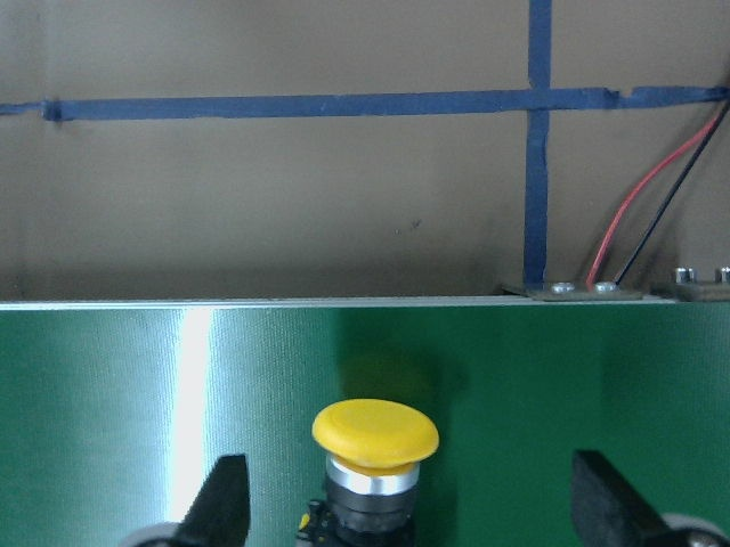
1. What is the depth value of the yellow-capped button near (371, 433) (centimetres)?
16.6
